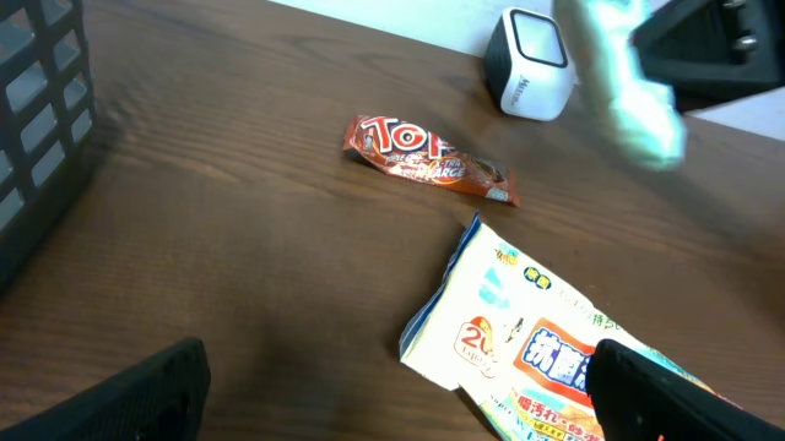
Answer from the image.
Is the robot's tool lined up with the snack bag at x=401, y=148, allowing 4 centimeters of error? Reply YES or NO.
YES
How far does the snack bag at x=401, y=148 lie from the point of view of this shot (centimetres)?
33.7 centimeters
